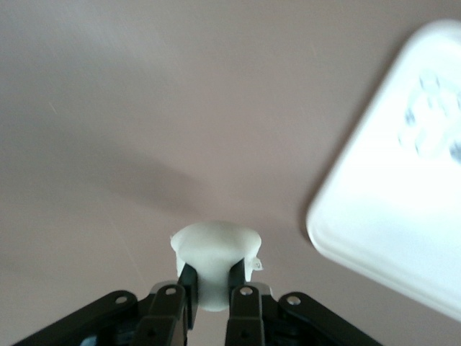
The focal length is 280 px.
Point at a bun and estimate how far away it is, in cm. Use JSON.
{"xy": [216, 245], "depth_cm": 14.1}
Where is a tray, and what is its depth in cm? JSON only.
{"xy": [389, 216], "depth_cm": 26.4}
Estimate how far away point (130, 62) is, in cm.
23.6
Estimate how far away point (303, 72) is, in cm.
23.8
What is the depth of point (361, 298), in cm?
28.5
